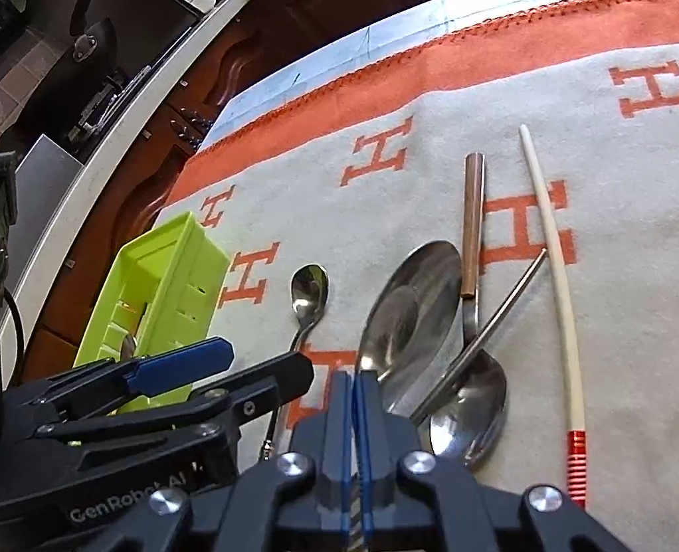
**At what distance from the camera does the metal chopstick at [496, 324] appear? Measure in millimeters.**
141 mm

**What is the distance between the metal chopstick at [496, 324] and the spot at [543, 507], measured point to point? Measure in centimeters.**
8.6 cm

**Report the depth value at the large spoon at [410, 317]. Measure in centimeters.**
13.7 cm

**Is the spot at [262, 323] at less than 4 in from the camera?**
no

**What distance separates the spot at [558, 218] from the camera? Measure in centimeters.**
15.4 cm

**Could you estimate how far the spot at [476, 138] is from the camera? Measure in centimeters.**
20.5 cm

